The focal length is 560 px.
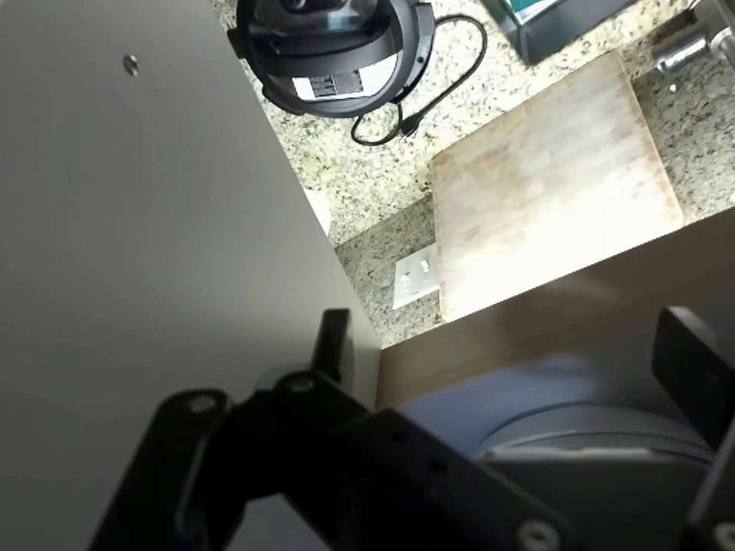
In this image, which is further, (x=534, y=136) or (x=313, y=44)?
(x=534, y=136)

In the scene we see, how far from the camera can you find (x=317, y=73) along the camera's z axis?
0.669 m

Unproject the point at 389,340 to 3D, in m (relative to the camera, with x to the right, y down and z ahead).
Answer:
(0.041, 0.119, 1.022)

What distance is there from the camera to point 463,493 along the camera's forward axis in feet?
0.254

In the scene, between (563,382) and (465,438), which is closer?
(563,382)

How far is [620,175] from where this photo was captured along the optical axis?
775mm

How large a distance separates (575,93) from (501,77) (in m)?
0.129

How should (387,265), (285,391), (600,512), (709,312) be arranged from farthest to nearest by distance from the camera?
(387,265)
(709,312)
(285,391)
(600,512)

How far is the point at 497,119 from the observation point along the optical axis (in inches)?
40.30

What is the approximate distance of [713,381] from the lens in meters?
0.127

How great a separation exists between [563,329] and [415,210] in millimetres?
817

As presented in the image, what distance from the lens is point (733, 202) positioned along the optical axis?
689 mm

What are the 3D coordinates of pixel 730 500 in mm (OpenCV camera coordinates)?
(49, 30, 73)

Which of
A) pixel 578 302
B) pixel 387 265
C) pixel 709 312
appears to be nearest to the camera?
pixel 709 312

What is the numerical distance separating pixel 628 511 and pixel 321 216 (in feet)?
3.838

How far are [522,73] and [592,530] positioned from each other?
3.220 feet

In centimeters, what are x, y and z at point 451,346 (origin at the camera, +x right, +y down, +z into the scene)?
(7.1, 6.0, 47.0)

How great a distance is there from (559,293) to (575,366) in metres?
0.058

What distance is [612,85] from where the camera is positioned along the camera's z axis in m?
0.863

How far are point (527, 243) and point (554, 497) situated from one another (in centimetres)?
78.7

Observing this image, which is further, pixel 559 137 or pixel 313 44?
pixel 559 137

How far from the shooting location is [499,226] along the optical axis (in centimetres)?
89.5

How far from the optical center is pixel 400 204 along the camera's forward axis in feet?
3.994
